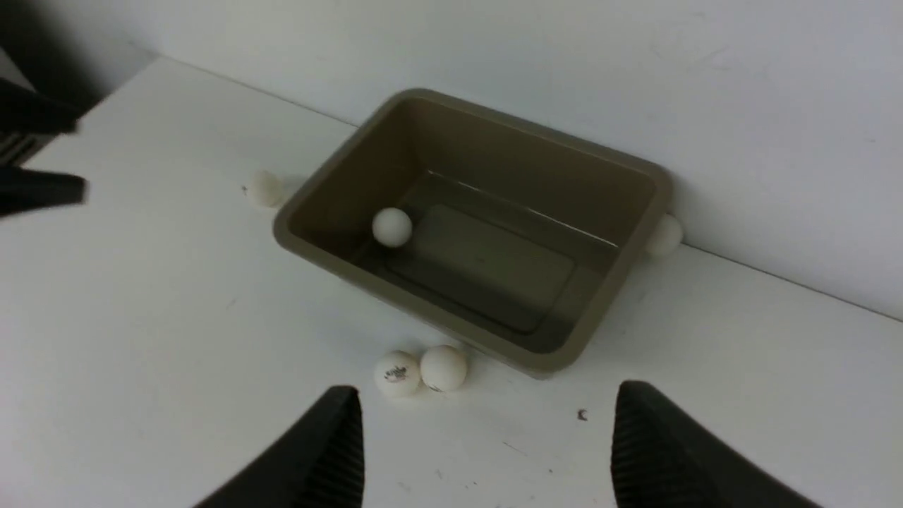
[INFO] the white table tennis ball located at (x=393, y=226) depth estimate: 64.0 cm
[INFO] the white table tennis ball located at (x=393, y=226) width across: 4.0 cm
